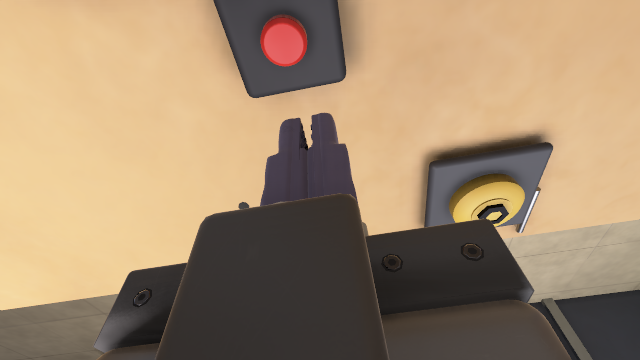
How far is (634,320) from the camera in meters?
2.303

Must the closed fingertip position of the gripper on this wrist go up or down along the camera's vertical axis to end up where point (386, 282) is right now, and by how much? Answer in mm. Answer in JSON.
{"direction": "down", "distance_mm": 44}

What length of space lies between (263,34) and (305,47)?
3.3 centimetres

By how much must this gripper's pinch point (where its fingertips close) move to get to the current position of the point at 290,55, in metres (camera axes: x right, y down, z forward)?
(-0.018, -0.075, 0.076)

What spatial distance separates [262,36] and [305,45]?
0.033 metres

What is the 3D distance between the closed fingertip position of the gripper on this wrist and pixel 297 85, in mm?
123

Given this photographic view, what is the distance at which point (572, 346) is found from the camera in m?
2.210

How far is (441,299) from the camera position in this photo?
0.197ft

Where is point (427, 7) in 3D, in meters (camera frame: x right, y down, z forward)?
(0.092, -0.148, 0.256)

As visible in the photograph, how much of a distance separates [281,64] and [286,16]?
0.034 meters

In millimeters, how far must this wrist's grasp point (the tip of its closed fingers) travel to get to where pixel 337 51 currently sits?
123

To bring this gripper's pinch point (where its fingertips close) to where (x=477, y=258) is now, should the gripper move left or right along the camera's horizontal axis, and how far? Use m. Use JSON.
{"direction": "right", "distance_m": 0.039}

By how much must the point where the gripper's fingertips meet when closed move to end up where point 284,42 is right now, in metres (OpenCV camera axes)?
(-0.022, -0.083, 0.069)

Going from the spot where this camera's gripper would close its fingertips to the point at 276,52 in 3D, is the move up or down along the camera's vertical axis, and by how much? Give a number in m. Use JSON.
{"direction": "up", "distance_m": 0.077}

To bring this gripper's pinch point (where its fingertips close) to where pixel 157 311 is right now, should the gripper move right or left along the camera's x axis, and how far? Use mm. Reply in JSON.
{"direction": "left", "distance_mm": 33}

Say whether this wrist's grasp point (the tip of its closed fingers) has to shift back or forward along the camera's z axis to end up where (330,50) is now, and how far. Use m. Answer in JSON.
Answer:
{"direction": "forward", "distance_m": 0.087}

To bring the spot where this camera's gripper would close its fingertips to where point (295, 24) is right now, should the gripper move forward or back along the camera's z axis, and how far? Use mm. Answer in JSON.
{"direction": "forward", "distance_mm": 63}

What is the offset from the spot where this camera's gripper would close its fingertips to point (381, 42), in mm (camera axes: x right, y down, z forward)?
(61, -104, 116)

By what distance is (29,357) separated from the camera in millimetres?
2803

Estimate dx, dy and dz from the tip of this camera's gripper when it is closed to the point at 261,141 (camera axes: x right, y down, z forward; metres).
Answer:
(-0.062, -0.022, 0.181)
